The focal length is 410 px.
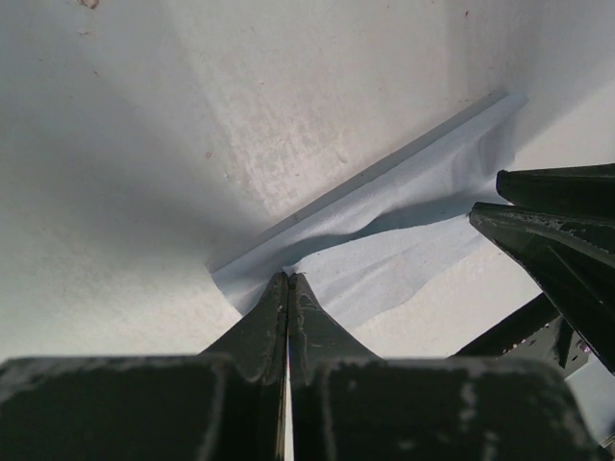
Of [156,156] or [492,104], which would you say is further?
[492,104]

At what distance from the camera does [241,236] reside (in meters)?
0.14

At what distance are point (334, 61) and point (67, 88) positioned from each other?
0.07 metres

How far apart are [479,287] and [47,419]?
9.30 inches

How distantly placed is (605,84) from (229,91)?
175mm

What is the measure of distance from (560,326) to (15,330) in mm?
340

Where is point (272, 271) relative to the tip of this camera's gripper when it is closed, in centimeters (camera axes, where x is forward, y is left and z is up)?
(0.2, 0.6, 0.3)

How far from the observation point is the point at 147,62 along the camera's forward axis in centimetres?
10.0

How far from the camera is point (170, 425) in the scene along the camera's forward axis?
29mm

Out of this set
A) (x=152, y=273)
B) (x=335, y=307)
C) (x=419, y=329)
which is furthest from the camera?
(x=419, y=329)

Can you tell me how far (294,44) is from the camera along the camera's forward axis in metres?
0.12

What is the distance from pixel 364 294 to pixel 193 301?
7.8 cm

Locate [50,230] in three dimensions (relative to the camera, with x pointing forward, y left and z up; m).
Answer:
(0.110, 0.071, 0.000)

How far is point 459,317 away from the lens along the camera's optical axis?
243 mm

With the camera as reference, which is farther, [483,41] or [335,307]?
[335,307]

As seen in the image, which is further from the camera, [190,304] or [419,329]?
[419,329]

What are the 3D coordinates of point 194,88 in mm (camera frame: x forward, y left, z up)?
(109, 30, 38)

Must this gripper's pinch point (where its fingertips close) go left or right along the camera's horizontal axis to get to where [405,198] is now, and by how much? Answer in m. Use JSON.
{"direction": "right", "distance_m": 0.045}

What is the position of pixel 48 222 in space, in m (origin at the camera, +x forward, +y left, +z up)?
(0.109, 0.070, 0.002)

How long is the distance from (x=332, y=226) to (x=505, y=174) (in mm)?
78

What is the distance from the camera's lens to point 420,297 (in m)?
0.21

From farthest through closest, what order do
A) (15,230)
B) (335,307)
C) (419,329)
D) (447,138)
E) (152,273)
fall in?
(419,329), (335,307), (447,138), (152,273), (15,230)

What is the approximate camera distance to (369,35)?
0.12 meters

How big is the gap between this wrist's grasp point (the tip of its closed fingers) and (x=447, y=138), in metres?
0.08

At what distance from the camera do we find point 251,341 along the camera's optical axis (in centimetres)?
8.4

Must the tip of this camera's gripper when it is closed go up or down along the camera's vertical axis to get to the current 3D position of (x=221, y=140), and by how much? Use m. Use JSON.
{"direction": "up", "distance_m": 0.045}

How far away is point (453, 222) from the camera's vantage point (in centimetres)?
18.5
